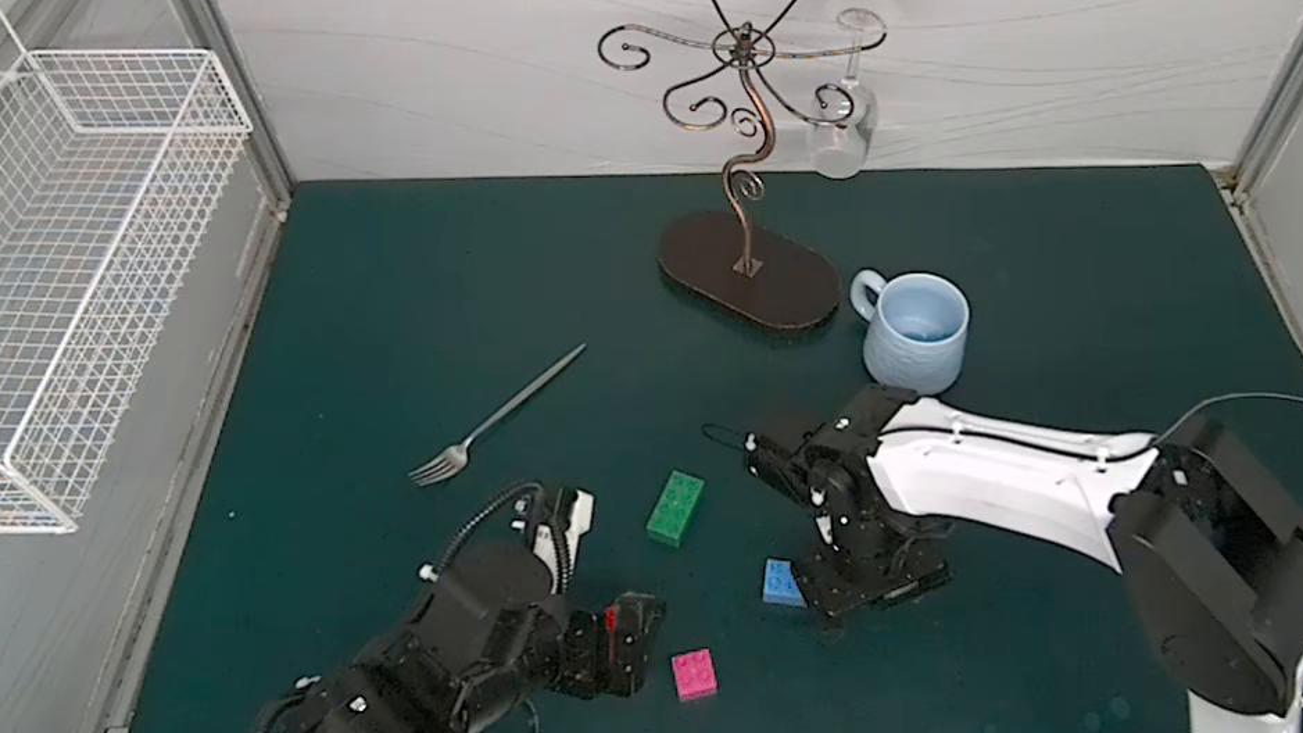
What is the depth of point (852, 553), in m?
0.764
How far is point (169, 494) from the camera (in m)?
1.022
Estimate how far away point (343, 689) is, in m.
0.585
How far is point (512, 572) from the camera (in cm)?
63.2
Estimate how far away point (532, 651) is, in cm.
69.4
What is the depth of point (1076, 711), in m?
0.850
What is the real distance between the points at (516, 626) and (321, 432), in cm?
48.5
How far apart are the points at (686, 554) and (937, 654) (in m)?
0.239
